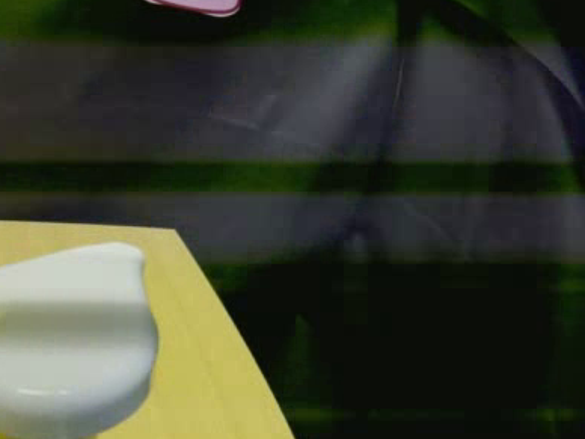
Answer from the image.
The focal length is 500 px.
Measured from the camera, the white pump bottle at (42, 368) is 6.0 cm away.
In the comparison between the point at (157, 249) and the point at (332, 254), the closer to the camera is the point at (157, 249).
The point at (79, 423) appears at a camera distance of 5.9 cm.
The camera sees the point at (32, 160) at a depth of 66.4 cm.
